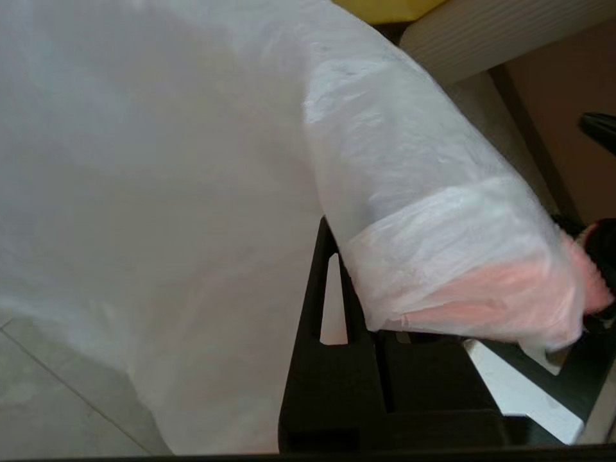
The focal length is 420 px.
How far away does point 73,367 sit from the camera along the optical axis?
2.122ft

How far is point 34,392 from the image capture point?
622 mm

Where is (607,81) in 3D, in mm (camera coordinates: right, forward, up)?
(685, 925, 343)

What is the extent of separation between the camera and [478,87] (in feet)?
3.674

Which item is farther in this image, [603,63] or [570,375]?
[603,63]

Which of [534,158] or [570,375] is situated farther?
[534,158]

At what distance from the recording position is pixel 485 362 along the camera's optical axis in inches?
16.82

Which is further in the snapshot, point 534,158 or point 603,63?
point 534,158

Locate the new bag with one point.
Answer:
(166, 193)

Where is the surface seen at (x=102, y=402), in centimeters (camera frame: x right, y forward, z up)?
(-32.9, 66.5, -27.4)

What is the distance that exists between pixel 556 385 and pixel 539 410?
0.126 feet

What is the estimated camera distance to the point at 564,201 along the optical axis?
4.040ft

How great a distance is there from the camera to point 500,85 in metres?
1.124

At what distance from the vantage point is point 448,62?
0.798m

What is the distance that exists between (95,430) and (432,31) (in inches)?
35.35

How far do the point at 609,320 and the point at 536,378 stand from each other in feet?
0.366

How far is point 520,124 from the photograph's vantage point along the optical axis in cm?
115.6

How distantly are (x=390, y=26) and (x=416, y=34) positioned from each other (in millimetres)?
103
